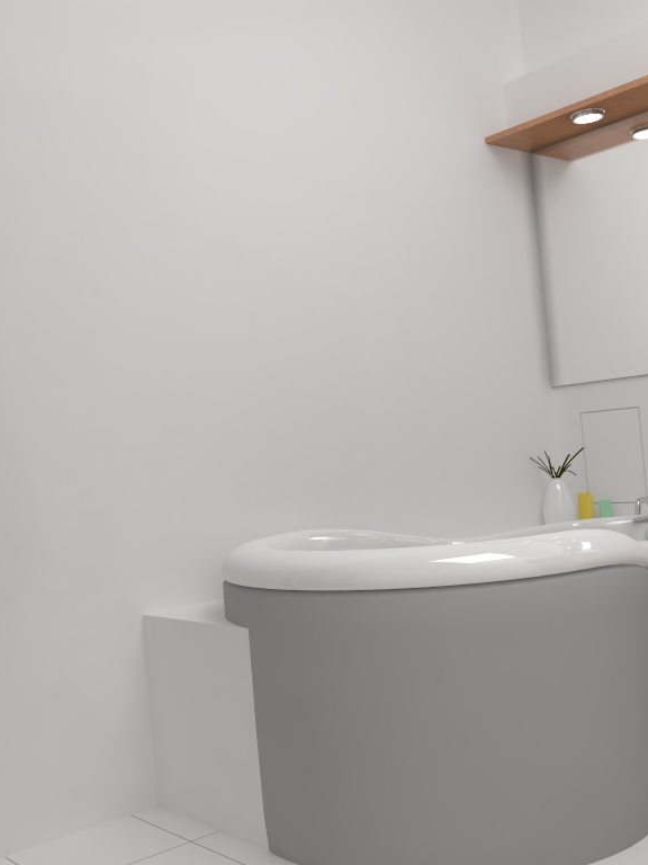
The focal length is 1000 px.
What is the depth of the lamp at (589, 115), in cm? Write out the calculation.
Endpoints: (569, 117), (605, 113)
True size ~ 11.9 cm
Size in the image = sqrt((605 - 569)**2 + (117 - 113)**2) = 36 px
Depth = focal length * true size / size in the image = 1000 * 11.9 / 36 = 330.6 cm
